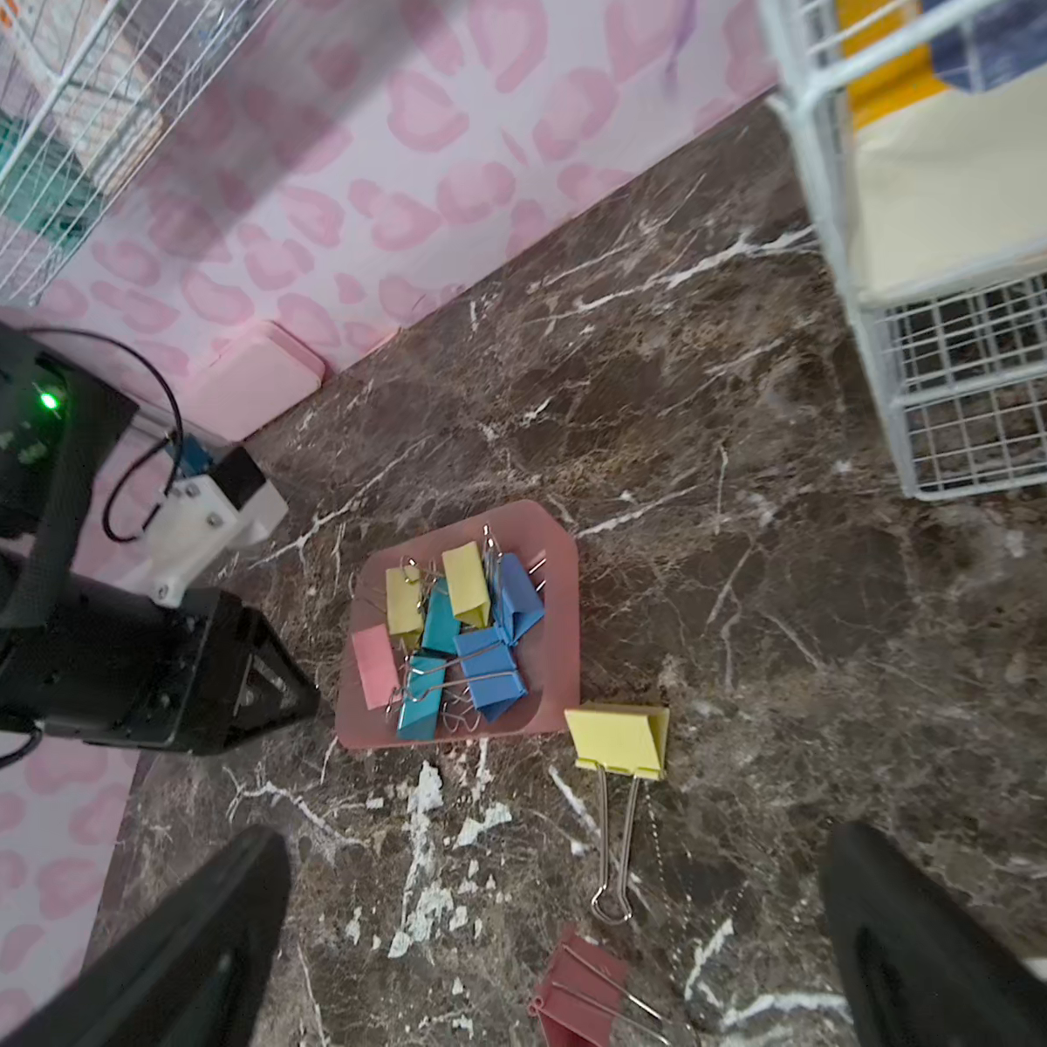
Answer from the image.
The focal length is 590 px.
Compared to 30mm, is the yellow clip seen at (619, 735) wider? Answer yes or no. Yes.
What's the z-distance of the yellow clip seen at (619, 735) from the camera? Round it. 12in.
